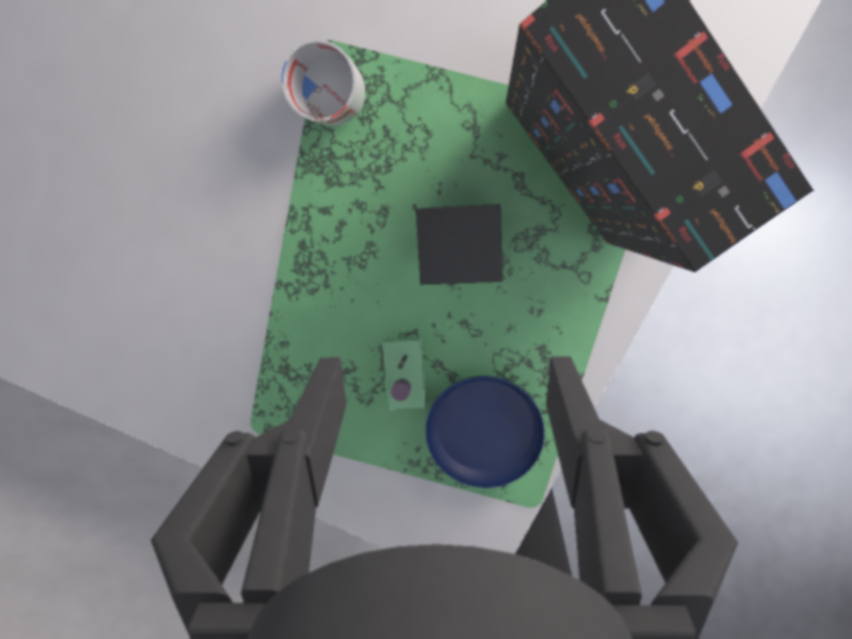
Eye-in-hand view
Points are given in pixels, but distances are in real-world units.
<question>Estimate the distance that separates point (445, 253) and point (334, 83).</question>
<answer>198 mm</answer>
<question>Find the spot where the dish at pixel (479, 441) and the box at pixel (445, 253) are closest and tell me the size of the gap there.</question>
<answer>97 mm</answer>
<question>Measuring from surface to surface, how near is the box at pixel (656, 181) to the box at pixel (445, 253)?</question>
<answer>53 mm</answer>
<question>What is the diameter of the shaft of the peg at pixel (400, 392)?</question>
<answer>16 mm</answer>
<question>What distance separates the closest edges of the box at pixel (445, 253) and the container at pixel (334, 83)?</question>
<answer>97 mm</answer>
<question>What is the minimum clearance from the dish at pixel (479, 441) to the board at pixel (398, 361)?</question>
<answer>5 mm</answer>
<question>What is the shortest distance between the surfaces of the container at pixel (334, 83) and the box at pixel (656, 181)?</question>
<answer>114 mm</answer>
